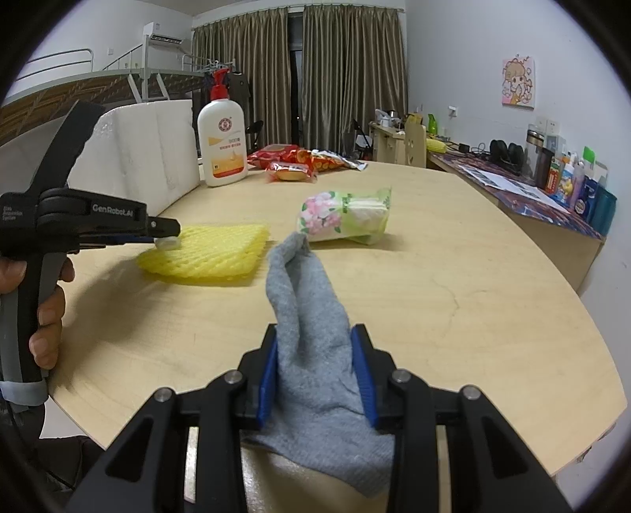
the depth move for the grey sock to reach the flowered tissue pack, relative to the camera, is farther
Vertical direction of the flowered tissue pack from the grey sock in the frame: up
